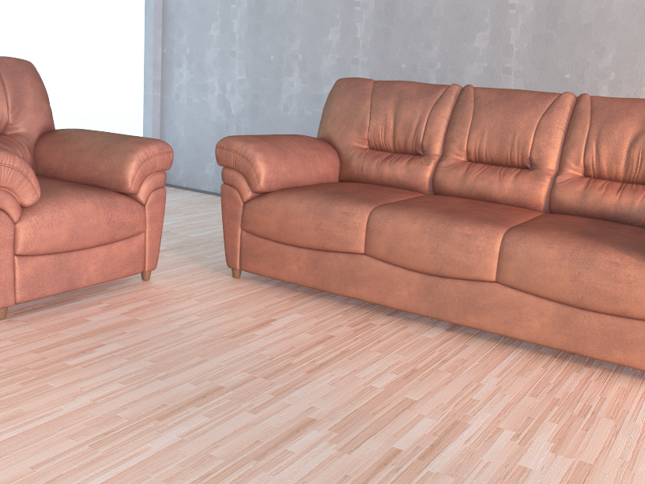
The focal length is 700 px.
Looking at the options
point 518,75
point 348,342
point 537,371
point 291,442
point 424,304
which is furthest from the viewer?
point 518,75

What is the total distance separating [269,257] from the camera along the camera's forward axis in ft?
10.2

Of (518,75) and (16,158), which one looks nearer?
(16,158)

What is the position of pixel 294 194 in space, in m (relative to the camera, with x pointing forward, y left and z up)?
(3.05, 0.12, 0.21)

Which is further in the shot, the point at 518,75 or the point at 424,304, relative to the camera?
the point at 518,75

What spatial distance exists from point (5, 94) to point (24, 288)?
1.00 metres

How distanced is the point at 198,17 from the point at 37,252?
328 cm

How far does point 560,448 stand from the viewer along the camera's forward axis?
188cm

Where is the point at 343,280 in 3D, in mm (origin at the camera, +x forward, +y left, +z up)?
(2930, -88, -160)

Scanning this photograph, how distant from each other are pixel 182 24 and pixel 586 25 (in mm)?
3032

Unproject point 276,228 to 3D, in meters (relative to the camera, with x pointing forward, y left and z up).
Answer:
(3.05, 0.20, 0.06)

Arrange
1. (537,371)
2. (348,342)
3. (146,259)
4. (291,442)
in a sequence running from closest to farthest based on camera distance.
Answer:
1. (291,442)
2. (537,371)
3. (348,342)
4. (146,259)

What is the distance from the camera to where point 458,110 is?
3.34 metres

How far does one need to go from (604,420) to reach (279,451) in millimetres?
996

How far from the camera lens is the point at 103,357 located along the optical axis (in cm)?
228

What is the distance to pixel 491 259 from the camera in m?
2.56

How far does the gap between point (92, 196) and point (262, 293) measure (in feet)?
2.67

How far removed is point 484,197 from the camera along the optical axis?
3.15 m

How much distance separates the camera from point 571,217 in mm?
2859

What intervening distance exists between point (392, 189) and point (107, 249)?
1298 mm

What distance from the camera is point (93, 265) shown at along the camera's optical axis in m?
2.84

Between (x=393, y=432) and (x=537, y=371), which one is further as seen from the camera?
(x=537, y=371)

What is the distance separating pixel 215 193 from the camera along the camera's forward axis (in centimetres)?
553
